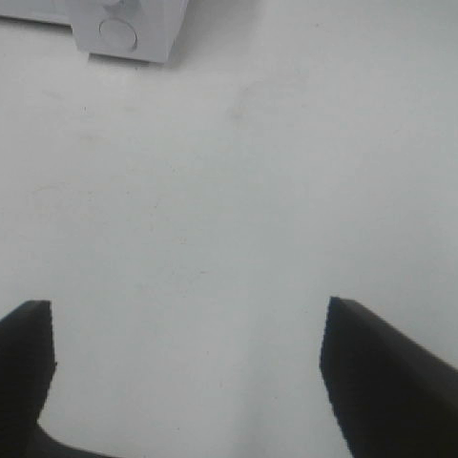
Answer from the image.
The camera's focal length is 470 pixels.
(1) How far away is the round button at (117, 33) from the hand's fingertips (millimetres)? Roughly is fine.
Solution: 387 mm
